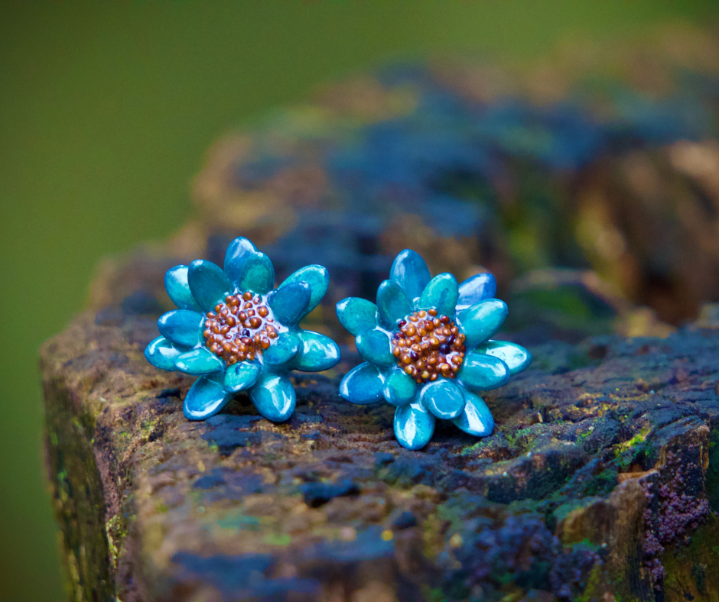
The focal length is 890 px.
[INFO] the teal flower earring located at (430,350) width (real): 15 mm
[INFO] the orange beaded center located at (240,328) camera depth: 71 mm
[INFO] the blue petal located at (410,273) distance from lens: 72 mm
